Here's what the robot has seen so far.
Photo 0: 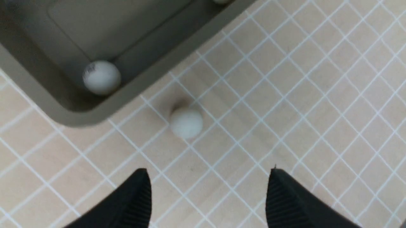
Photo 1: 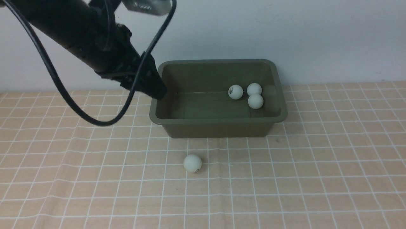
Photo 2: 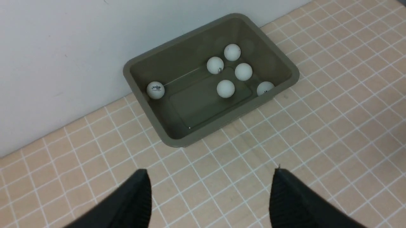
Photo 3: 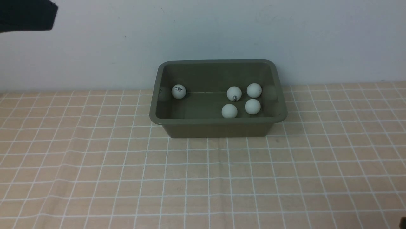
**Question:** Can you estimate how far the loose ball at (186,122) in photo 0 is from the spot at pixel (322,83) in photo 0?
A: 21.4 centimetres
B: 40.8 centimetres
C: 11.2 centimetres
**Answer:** A

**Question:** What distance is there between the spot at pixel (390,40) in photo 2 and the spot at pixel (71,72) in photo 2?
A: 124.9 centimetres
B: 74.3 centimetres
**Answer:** B

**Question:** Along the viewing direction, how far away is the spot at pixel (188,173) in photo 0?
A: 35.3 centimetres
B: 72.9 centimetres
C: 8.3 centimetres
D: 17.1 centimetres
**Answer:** A

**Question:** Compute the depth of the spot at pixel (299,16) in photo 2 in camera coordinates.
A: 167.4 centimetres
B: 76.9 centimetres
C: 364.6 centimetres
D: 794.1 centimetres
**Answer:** B

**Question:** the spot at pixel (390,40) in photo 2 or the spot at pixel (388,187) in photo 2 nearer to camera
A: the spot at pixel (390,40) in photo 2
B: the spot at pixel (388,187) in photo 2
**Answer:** B

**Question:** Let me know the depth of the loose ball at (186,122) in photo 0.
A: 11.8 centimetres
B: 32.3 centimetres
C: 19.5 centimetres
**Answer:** B

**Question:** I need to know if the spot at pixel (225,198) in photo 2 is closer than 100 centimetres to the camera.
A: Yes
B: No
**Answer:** A

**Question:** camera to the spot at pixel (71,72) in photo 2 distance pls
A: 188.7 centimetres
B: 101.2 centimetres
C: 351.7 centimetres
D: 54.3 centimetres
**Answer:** D

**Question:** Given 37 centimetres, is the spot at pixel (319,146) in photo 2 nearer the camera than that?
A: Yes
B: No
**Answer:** B

